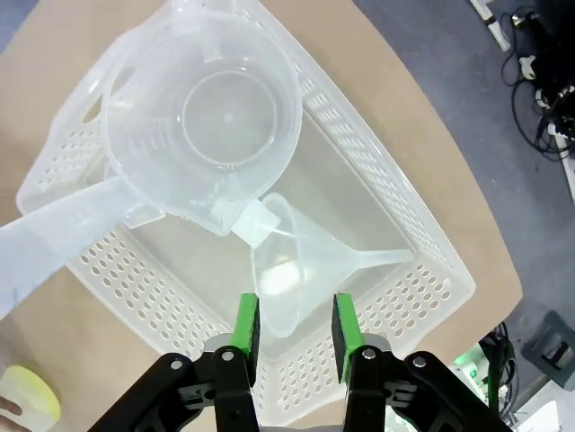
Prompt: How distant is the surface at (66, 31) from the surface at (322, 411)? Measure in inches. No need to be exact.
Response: Looks like 19 inches.

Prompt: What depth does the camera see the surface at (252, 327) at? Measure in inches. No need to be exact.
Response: 5 inches, roughly.

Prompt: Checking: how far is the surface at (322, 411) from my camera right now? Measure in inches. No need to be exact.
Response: Somewhere near 13 inches.

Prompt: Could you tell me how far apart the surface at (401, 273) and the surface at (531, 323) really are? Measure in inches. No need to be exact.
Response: Roughly 68 inches in a straight line.

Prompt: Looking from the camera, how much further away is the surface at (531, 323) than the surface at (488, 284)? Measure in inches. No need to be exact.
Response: 43 inches behind.

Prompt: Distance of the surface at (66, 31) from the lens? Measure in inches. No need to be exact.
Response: It's about 8 inches away.

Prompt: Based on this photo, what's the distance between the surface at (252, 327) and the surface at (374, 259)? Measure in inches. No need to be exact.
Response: Close to 7 inches.

